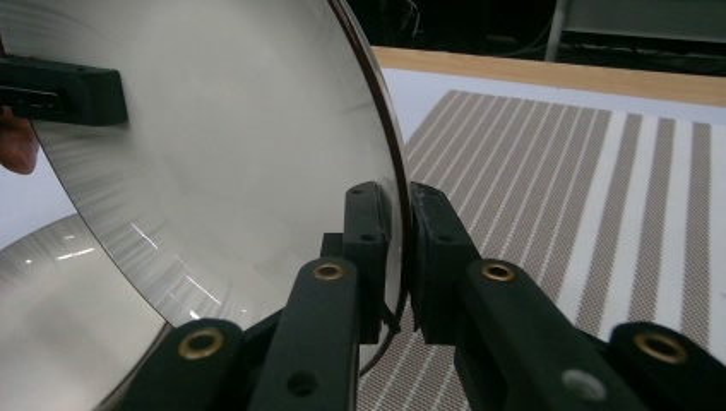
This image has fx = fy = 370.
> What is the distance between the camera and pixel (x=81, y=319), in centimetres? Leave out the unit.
25
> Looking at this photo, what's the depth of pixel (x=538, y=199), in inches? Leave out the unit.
10
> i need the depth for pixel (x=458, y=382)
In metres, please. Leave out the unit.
0.19
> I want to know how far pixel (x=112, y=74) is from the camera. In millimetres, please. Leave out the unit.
146
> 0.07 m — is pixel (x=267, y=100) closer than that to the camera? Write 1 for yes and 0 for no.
0
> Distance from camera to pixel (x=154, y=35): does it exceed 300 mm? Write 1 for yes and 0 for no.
0
